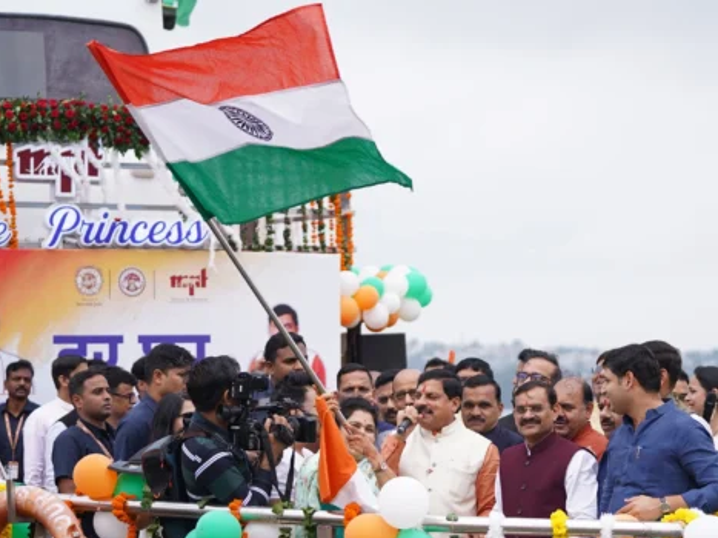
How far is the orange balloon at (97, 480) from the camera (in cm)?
685.9
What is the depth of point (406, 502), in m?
6.082
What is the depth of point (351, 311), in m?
14.383
